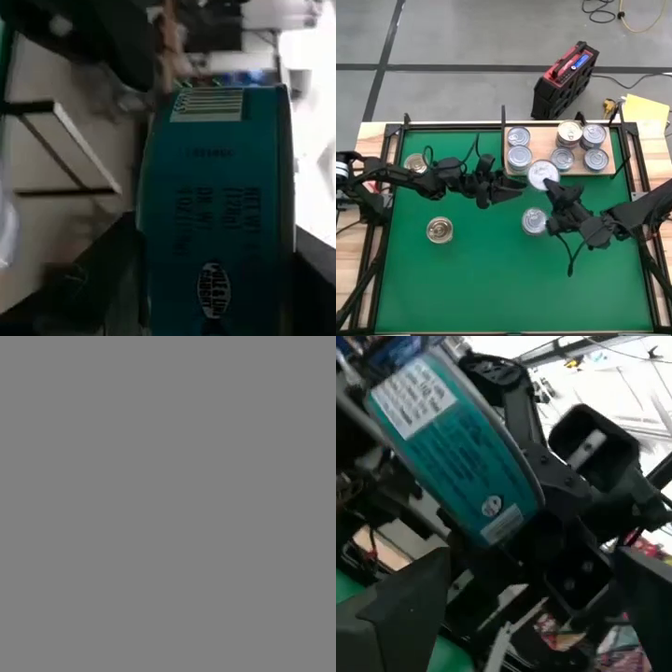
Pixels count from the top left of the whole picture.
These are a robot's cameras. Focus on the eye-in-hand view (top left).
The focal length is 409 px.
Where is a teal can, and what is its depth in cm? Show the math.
Location: (216, 242)
Edge pixels: (144, 235), (293, 235)
Size in pixels = 293 - 144 = 149 px
Actual size ≈ 3.2 cm
Distance from the camera = focal length · actual size / size in pixels = 409 · 3.2 / 149 = 8.8 cm
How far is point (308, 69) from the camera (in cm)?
377.4
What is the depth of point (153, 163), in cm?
9.3
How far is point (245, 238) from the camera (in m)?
0.085
